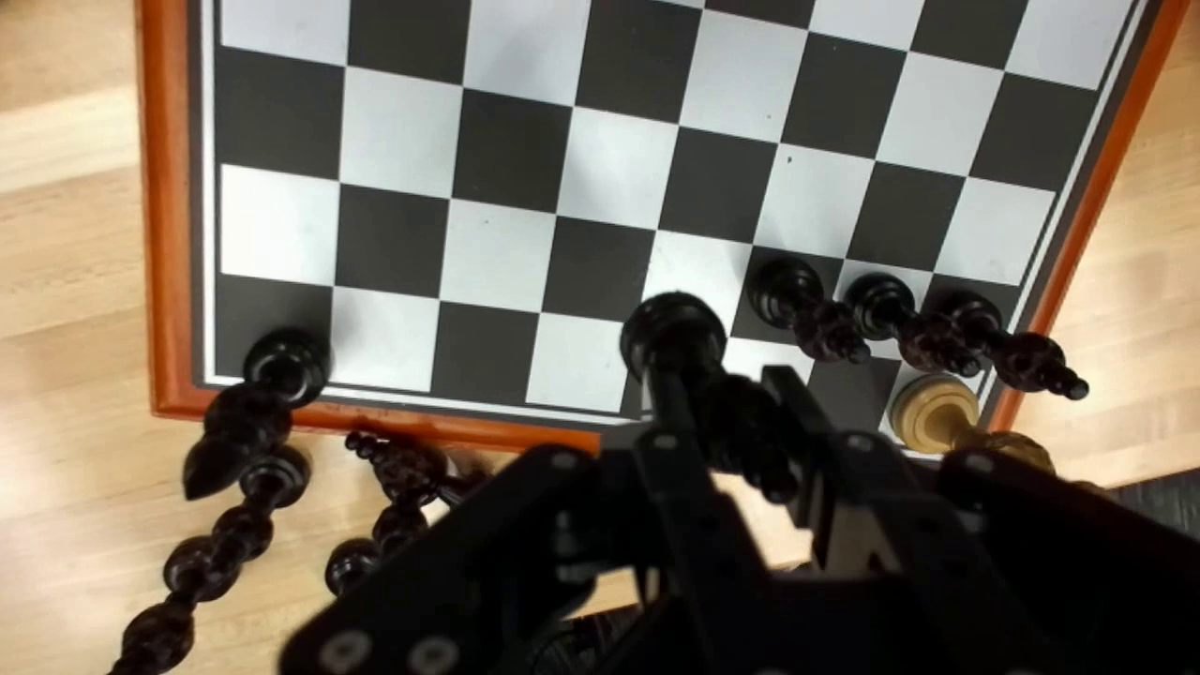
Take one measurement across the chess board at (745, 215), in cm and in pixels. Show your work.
Actual size ≈ 34.5 cm
Opposite edges: (190, 215), (1075, 215)
Size in pixels = 1075 − 190 = 885 px
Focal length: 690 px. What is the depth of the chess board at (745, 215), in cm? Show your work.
Depth = focal length × actual size ÷ size in pixels = 690 × 34.5 ÷ 885 = 26.9 cm
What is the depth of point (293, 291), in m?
0.26
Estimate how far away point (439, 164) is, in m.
0.25
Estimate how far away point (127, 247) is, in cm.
26.9
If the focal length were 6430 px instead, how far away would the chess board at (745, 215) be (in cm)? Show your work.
Depth = focal length × actual size ÷ size in pixels = 6430 × 34.5 ÷ 885 = 250.7 cm
